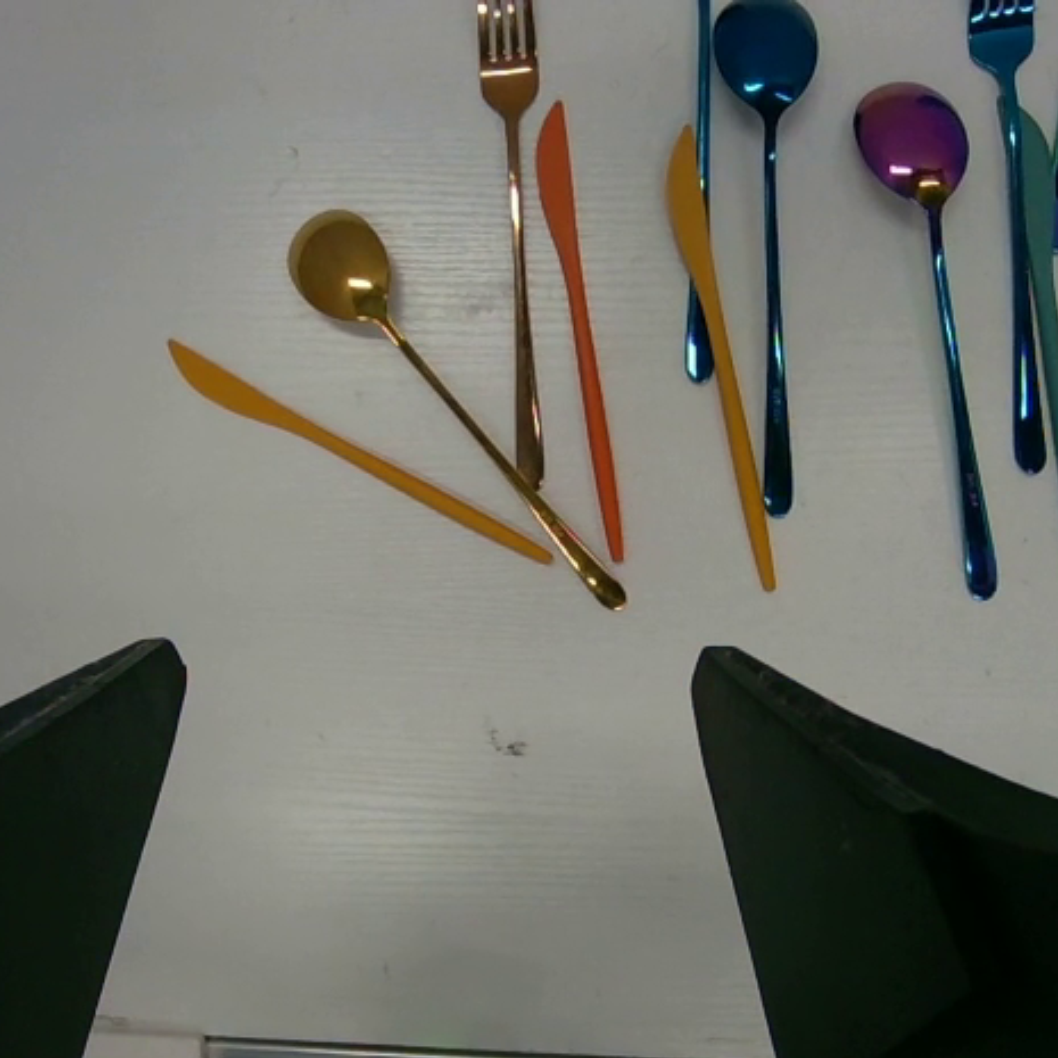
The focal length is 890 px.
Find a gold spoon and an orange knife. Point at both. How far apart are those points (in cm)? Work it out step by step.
Gold spoon: pixel (337, 255), depth ≈ 36.2 cm
Orange knife: pixel (201, 374), depth ≈ 38.0 cm
Offset across the image ≈ 7.6 cm
Depth offset = 38.0 − 36.2 = 1.8 cm
Distance = √(offset across the image² + depth offset²) = √(7.6² + 1.8²) = 7.8 cm
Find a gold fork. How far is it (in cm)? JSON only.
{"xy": [506, 58], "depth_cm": 35.6}
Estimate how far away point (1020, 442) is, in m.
0.350
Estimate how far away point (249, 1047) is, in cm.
40.1
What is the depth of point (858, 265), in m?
0.351
